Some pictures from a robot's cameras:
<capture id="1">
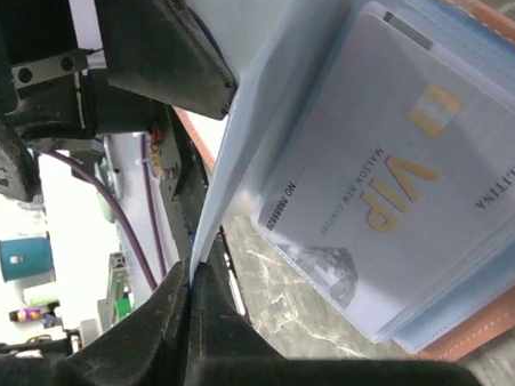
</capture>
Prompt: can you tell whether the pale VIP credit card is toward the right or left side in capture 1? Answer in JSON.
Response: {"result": "right"}

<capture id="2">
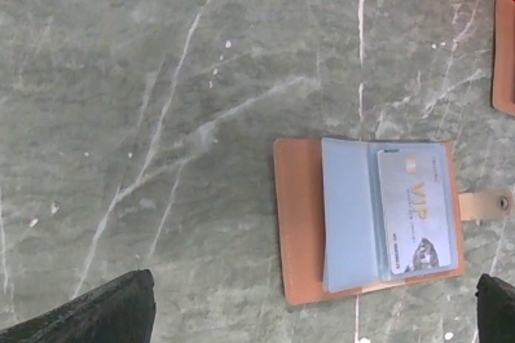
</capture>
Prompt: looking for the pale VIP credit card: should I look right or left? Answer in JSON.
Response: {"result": "right"}

